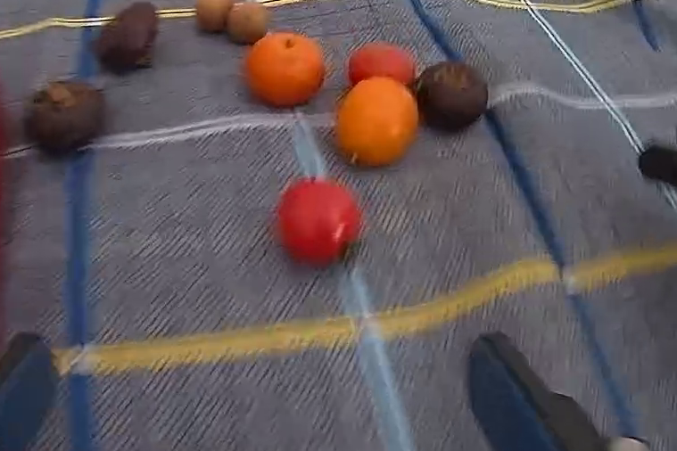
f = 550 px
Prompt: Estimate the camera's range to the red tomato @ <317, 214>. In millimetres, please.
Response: 197

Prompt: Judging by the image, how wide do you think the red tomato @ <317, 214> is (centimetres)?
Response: 3.1

